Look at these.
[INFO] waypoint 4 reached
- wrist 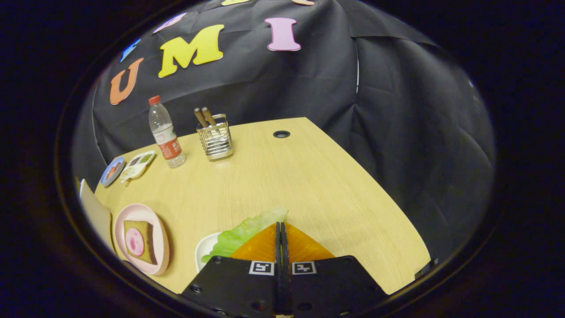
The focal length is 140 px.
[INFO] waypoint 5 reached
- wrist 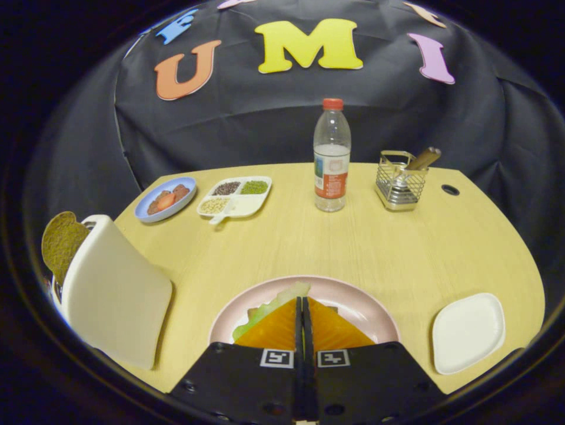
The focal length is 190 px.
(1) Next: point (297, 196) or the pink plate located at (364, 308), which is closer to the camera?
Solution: the pink plate located at (364, 308)
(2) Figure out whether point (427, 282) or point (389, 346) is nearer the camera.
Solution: point (389, 346)
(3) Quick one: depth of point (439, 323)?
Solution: approx. 12.5 cm
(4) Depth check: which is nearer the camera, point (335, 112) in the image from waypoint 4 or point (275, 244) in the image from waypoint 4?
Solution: point (275, 244) in the image from waypoint 4
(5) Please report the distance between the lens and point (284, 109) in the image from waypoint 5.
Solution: approx. 57.1 cm
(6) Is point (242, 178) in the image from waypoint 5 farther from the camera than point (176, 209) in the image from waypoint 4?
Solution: yep
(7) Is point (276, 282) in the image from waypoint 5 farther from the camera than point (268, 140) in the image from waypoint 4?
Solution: nope
